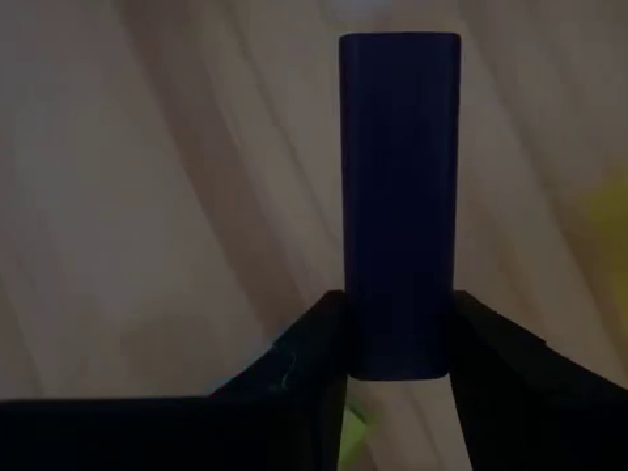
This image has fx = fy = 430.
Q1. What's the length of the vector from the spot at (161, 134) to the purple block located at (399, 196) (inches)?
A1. Roughly 6 in.

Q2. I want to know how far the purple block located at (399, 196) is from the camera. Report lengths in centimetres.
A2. Roughly 9 cm.

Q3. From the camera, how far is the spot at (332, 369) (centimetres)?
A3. 8 cm or so.

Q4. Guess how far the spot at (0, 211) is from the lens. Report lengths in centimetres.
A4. It's about 23 cm away.

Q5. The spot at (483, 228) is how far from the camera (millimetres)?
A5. About 177 mm from the camera.

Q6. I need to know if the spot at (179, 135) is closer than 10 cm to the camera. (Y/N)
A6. N

